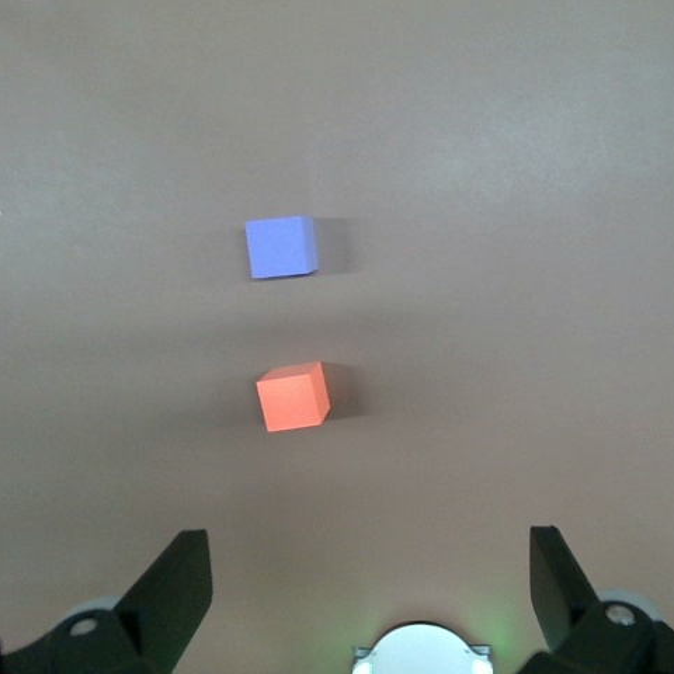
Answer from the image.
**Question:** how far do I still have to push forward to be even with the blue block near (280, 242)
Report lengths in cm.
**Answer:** About 41.9cm

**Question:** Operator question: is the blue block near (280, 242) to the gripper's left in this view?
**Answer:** Yes

